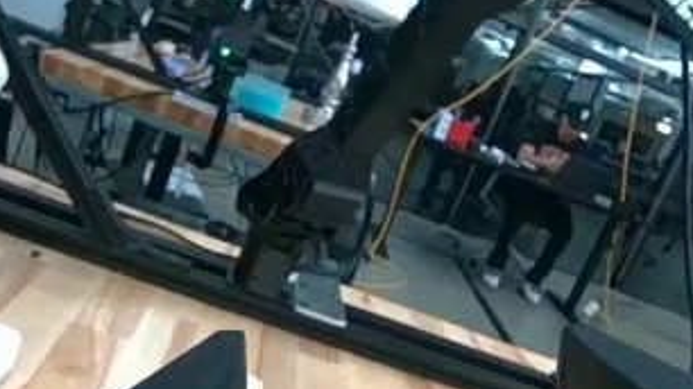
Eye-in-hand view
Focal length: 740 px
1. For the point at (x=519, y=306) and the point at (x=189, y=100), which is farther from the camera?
The point at (x=519, y=306), I'd say.
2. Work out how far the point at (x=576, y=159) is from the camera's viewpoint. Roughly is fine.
4.2 m or so.
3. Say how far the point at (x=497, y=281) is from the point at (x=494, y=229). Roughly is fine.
roughly 0.3 m
